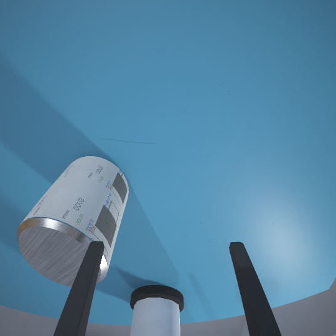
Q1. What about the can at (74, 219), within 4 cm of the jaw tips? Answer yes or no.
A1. no

